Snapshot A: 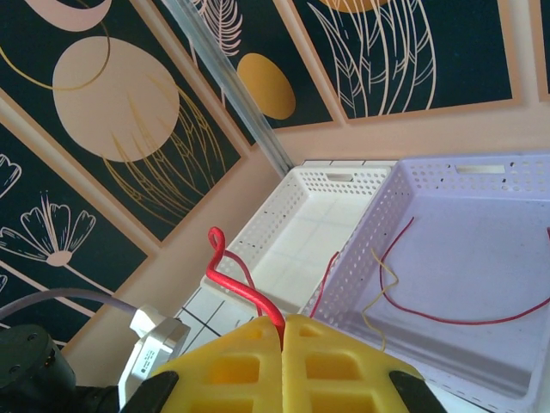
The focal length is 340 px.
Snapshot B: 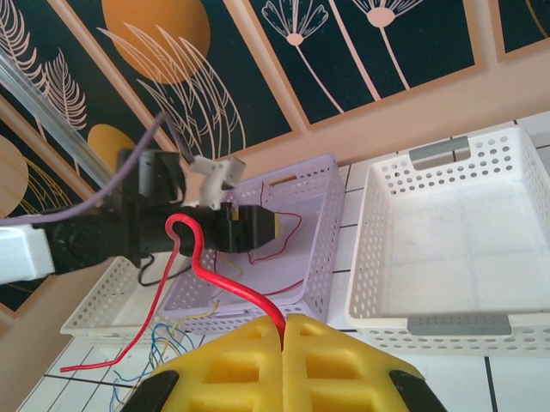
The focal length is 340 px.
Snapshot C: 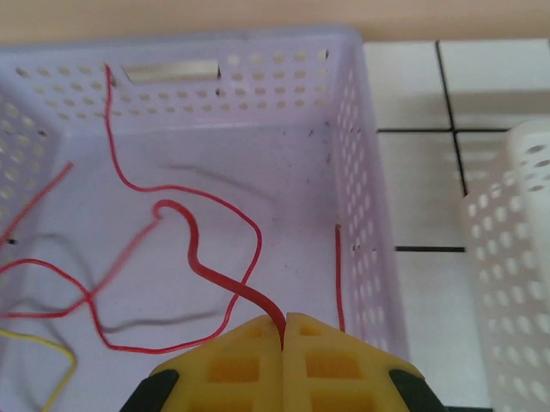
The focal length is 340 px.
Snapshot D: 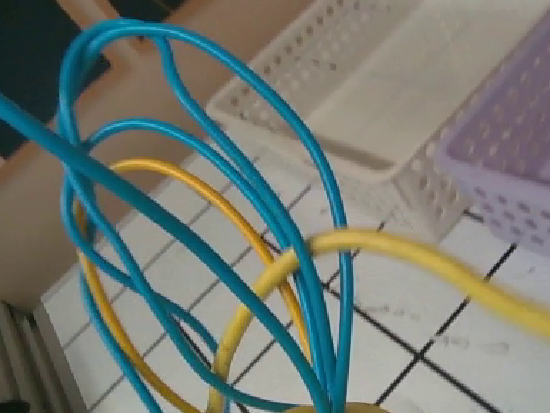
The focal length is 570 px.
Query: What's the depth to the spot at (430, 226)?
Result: Approx. 14.4 inches
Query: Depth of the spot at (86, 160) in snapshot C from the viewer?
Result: Approx. 11.0 inches
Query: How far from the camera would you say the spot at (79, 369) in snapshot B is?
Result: Approx. 25.7 inches
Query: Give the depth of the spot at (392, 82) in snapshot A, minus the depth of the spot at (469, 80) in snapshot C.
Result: 12.5 inches
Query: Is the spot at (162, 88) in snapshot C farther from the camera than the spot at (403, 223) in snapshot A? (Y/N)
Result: N
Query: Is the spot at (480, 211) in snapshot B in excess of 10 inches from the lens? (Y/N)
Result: Y
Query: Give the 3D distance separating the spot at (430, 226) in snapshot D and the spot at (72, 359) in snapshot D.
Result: Approx. 13.8 inches
